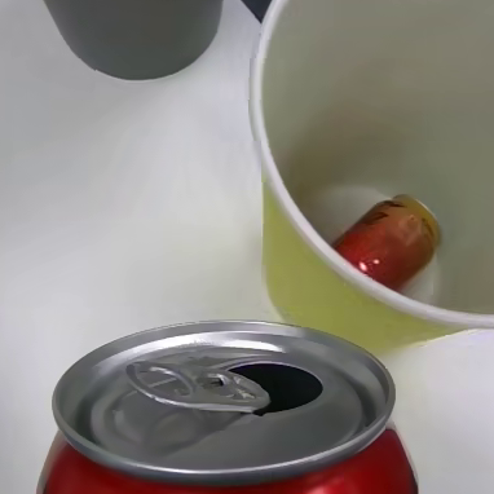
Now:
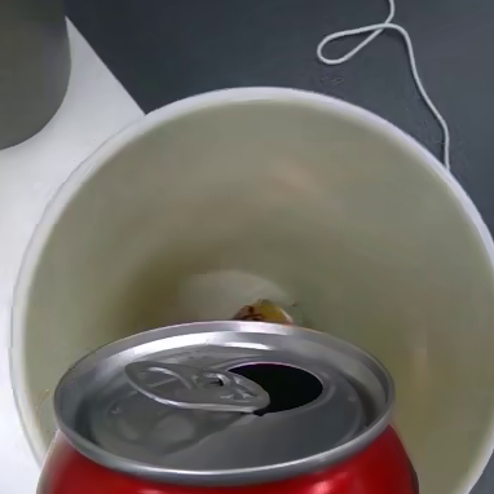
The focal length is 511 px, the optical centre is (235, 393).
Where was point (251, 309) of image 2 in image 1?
[389, 203]
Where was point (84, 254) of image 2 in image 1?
[292, 58]
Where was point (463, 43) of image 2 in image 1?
out of view
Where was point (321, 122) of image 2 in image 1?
out of view
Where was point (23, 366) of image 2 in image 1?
[261, 105]
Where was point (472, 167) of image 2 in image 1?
out of view
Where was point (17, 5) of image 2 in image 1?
out of view
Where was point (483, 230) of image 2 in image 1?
out of view
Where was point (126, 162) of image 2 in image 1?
out of view
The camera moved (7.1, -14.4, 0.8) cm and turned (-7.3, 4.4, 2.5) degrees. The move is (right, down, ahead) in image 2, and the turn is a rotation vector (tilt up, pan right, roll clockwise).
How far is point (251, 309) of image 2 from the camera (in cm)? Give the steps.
Match in image 1: (389, 203)
Lens distortion: small
Corrected for the turn = (389, 203) rotated by (7.3, -4.4, -2.5) degrees = (345, 123)
Parallax in y = 123 - 309 = -186 px
Pixels from centre = 123 - 393 = -270 px
Depth = (focal length * move down - pixels from centre * move ahead) / parallax = (511 * (-14.4) - (-270) * 0.8) / (-186) = (-7358.4 - (-216)) / (-186) = -7142.4 / (-186) = 38.4 cm
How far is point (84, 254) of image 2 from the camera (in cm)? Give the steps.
Match in image 1: (292, 58)
Lens distortion: too large to triangulate
Depth by eye ~ 23.2 cm
